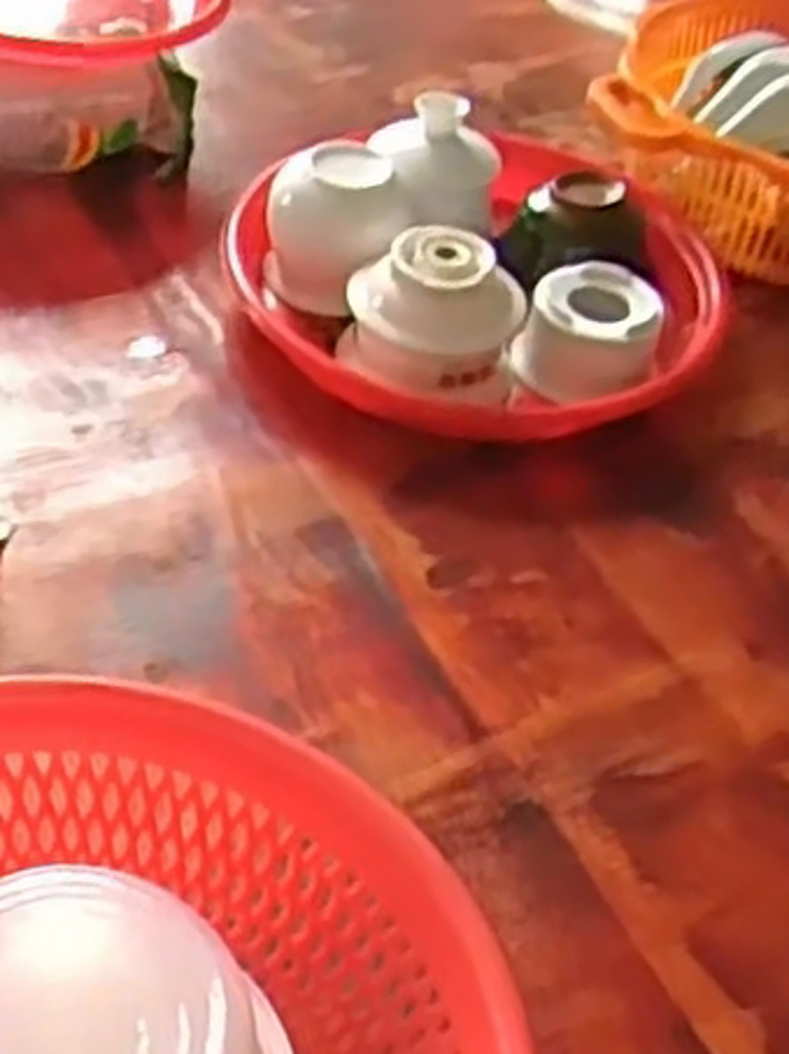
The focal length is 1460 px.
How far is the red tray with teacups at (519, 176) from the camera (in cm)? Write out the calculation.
Endpoints: (247, 322), (710, 253)
Physical size ≈ 23.3 cm
Size in the image = √((710 − 247)² + (322 − 253)²) = 468 px
Distance = focal length × physical size ÷ size in the image = 1460 × 23.3 ÷ 468 = 72.7 cm
